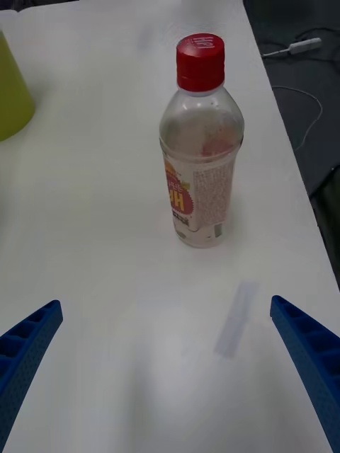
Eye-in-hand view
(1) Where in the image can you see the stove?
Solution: This photo doesn't show any stove.
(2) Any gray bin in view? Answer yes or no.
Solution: No
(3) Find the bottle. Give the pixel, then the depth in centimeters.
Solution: (200, 148), 20.4cm
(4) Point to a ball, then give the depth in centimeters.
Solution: I can't find the ball in this picture.
